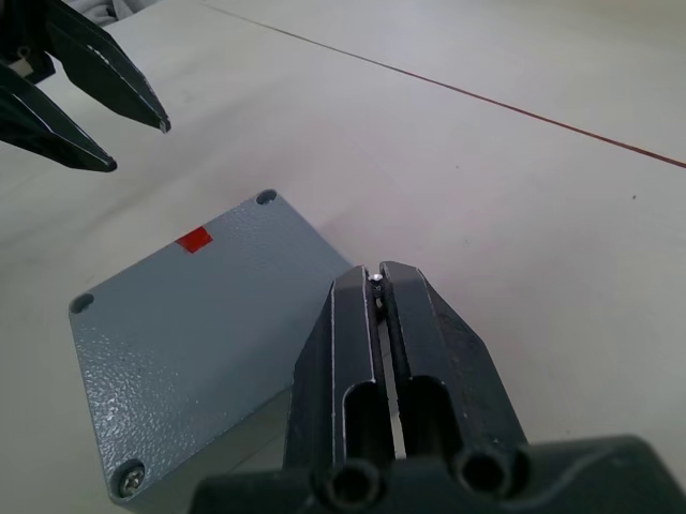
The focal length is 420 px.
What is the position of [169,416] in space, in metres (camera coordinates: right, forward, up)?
(-0.036, 0.090, -0.034)

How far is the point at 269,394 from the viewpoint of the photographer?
93mm

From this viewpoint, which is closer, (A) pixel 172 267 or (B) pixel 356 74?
(A) pixel 172 267

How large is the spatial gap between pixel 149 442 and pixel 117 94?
141mm

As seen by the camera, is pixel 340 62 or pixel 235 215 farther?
pixel 340 62

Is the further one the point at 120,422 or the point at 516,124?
the point at 516,124

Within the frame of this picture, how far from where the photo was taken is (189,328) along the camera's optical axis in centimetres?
10.5

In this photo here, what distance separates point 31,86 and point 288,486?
157mm

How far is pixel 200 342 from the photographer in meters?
0.102

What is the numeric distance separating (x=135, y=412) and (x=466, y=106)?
22.4 cm

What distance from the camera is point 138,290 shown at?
0.116 m

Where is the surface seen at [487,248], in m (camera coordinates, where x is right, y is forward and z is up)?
(0.058, 0.167, 0.003)

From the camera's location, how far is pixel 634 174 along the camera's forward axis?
18.3 centimetres

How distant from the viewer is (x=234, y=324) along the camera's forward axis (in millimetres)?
104

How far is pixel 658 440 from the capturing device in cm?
11.5

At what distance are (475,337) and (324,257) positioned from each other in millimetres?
56

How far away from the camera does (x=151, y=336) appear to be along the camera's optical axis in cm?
10.4
